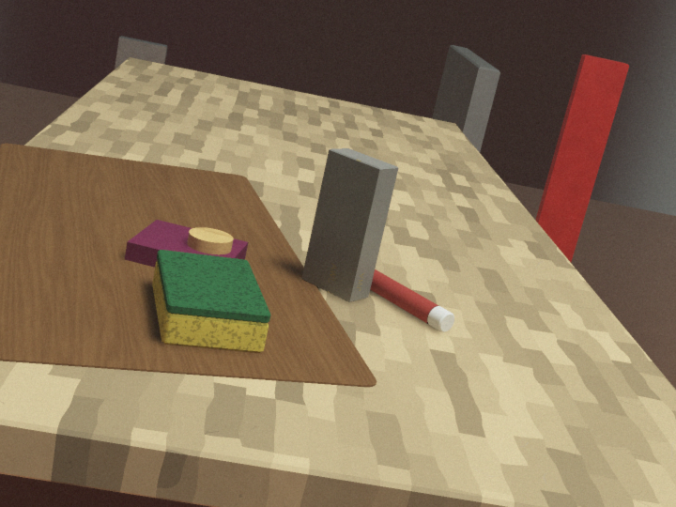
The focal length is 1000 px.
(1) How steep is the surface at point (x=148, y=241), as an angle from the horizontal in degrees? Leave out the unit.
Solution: 1
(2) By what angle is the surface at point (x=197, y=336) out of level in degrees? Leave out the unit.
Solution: 90
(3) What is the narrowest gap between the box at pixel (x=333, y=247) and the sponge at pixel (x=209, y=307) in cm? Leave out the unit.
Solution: 6.9
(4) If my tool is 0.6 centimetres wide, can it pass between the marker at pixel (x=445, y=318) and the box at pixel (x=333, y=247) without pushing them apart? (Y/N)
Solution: Y.
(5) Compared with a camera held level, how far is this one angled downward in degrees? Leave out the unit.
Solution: 17
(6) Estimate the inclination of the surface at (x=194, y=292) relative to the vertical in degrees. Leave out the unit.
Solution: 90
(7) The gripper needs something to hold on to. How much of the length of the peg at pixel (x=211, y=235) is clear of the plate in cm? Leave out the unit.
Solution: 0.9
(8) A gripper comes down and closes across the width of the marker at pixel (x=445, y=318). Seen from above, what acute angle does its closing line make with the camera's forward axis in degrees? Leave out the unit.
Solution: 50
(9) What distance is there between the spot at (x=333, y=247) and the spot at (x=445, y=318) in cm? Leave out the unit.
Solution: 9.4
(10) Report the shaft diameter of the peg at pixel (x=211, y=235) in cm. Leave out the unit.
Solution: 3.2
